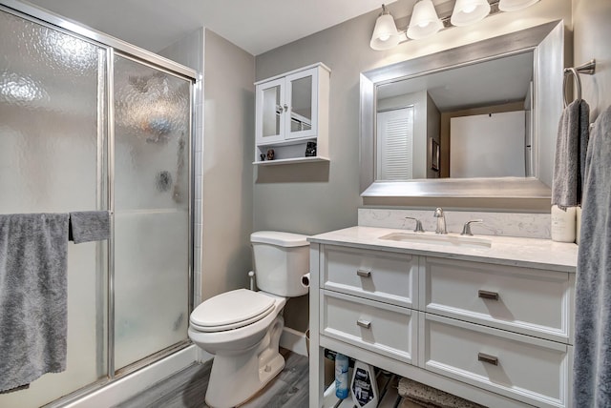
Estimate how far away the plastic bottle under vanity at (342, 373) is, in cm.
135.6
